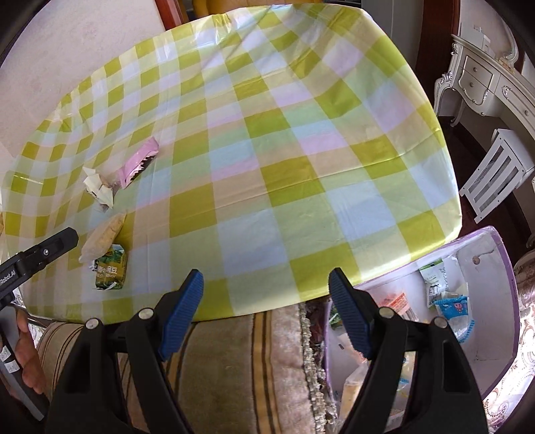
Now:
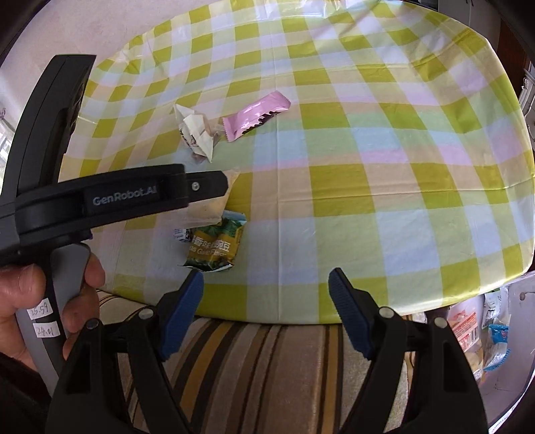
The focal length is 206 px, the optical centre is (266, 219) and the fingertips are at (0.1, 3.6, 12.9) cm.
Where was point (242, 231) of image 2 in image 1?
[127, 257]
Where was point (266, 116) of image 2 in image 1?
[145, 162]
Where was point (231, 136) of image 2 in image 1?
[123, 184]
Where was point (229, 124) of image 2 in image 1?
[123, 174]
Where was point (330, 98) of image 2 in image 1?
[200, 128]
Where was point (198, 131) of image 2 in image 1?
[96, 187]
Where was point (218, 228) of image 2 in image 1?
[109, 258]
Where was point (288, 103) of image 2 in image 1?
[157, 146]
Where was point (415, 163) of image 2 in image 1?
[267, 166]
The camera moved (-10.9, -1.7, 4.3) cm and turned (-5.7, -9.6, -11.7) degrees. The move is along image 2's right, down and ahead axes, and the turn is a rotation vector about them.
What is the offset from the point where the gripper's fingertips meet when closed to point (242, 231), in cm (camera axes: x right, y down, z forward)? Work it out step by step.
Match in image 1: (127, 257)
Lens distortion: too large to triangulate
Depth by eye ≈ 18.1 cm
Right of the camera = (x − centre x) × depth / focal length = (242 − 266) × 18.1 / 206 = -2.1 cm
Down from the camera = (y − centre y) × depth / focal length = (231 − 219) × 18.1 / 206 = 1.1 cm
From the fingertips = (right, down, depth) − fingertips = (-2.1, 1.1, 18.1) − (0.1, 3.6, 12.9) = (-2.2, -2.5, 5.2) cm
Between the fingers? no
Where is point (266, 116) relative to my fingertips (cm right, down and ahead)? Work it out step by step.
Match in image 1: (145, 162)
Lens distortion: too large to triangulate
Depth by eye ≈ 22.2 cm
Right of the camera ≈ 0.0 cm
Down from the camera ≈ -12.2 cm
From the fingertips = (right, down, depth) − fingertips = (0.0, -12.2, 22.2) − (0.1, 3.6, 12.9) = (-0.1, -15.8, 9.3) cm
Between the fingers? no
